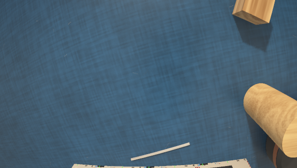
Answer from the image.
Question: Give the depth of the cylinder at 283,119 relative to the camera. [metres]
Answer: 0.092 m.

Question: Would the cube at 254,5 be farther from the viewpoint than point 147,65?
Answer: No.

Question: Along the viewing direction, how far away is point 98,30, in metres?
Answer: 0.160 m.

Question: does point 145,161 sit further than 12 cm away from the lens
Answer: Yes.

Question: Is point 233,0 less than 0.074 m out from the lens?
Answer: No.

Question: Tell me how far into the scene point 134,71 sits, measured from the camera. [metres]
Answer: 0.165 m.

